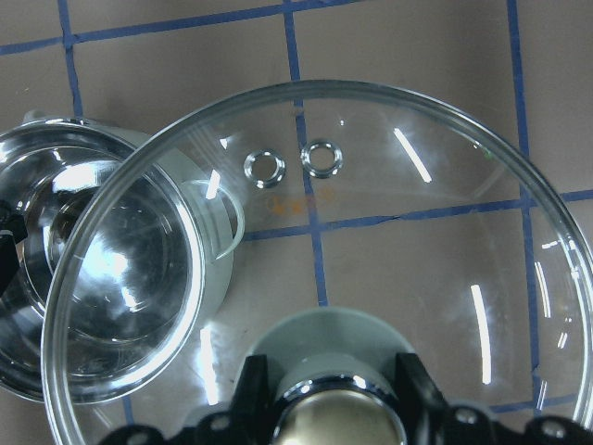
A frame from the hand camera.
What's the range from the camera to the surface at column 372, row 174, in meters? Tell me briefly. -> Approximately 0.462 m.
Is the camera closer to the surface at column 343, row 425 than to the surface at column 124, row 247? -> yes
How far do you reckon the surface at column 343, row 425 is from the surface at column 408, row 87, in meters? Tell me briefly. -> Somewhere around 0.405 m.
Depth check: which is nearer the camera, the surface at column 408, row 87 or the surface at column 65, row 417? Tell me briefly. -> The surface at column 65, row 417.
